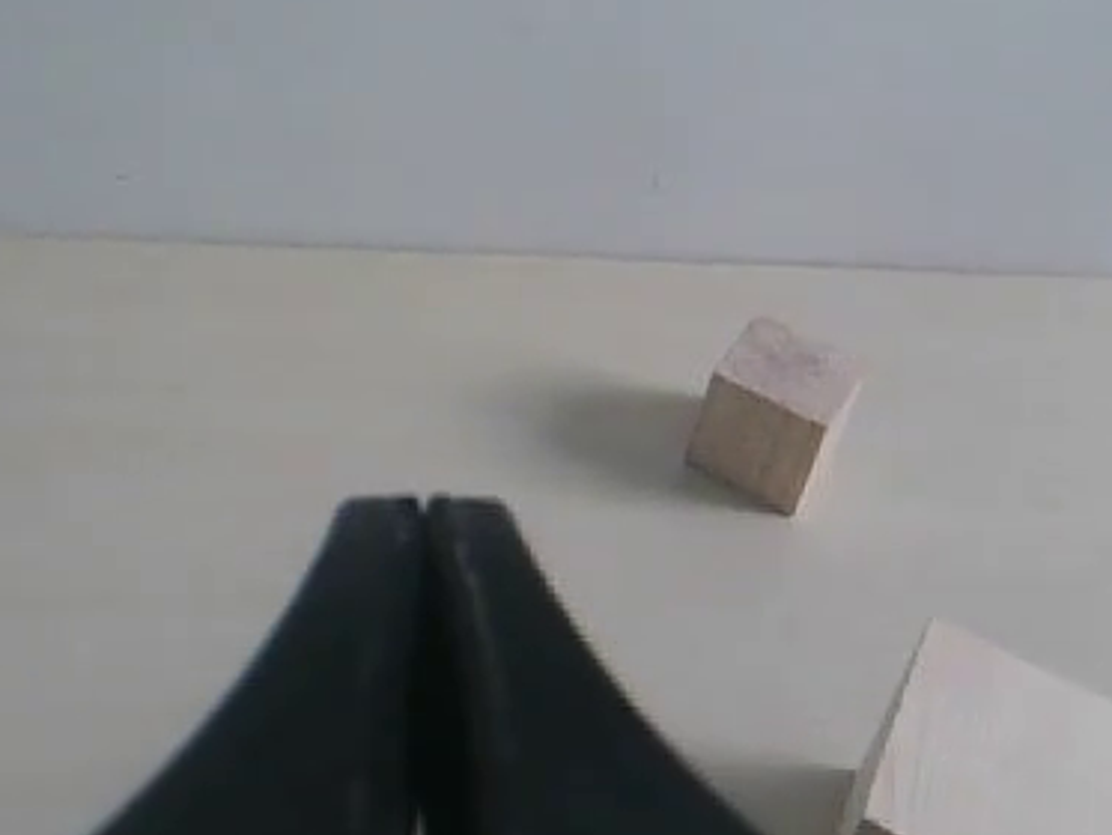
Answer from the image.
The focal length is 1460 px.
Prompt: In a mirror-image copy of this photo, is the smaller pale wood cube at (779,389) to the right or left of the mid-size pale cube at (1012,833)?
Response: right

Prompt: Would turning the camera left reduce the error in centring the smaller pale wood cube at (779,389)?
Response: no

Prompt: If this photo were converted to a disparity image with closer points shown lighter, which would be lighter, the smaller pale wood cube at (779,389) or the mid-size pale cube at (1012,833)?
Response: the mid-size pale cube

